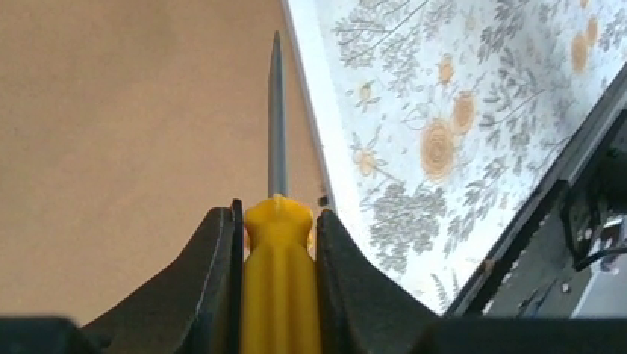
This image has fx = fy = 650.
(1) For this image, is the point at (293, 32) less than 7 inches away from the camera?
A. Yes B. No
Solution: B. No
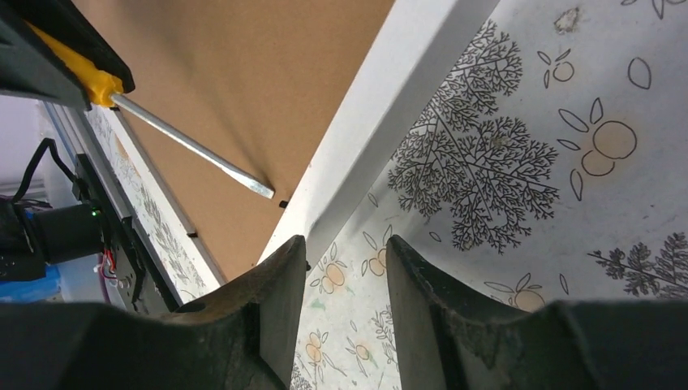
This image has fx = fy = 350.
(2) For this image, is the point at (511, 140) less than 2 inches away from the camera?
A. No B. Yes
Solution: A. No
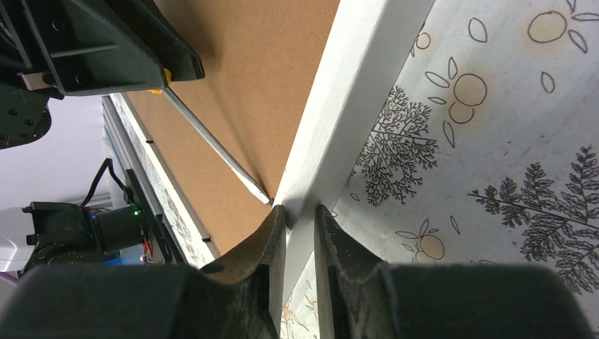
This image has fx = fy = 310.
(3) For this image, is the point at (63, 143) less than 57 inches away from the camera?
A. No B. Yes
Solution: B. Yes
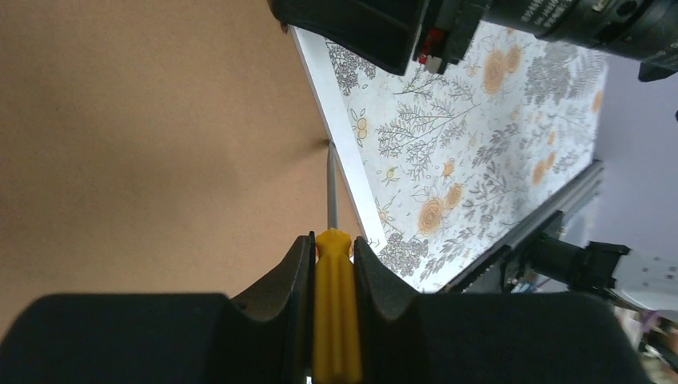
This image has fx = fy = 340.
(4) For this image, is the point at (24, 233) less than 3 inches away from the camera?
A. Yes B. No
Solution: B. No
